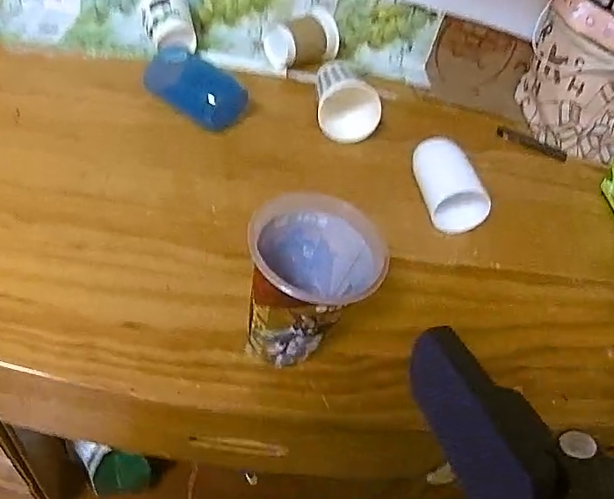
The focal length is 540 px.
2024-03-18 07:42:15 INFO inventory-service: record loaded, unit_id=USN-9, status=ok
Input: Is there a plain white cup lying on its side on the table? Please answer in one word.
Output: Yes
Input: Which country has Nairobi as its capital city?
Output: Kenya
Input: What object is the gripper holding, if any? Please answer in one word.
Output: Nothing
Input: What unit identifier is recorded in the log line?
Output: The unit identifier recorded in the log line is USN-9.
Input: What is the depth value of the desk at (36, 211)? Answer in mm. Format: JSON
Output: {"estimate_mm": 425}
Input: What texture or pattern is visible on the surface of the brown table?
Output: Wood grain
